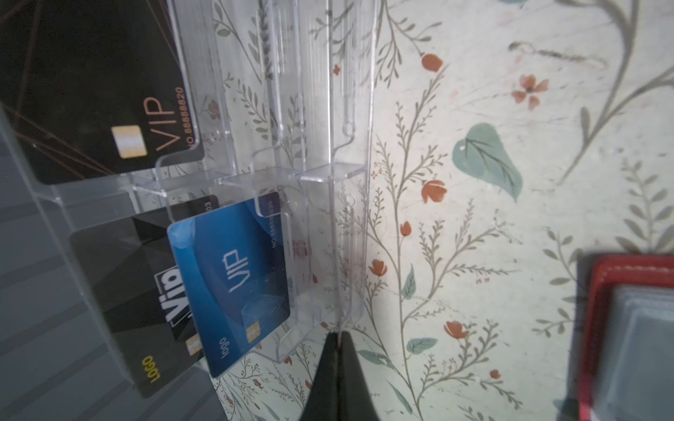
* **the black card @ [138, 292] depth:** 10cm.
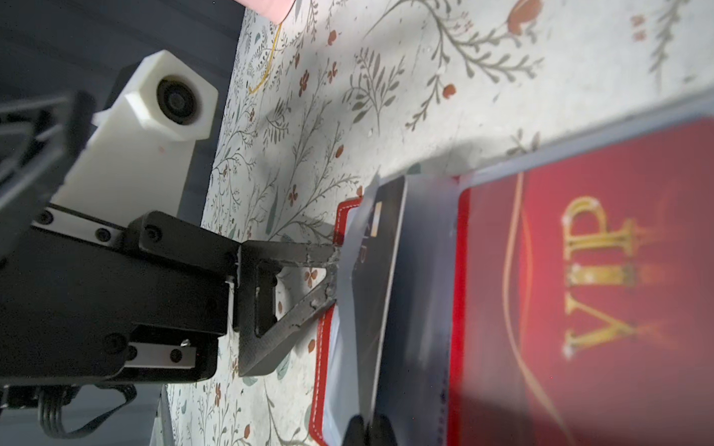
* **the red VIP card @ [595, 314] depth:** 6cm.
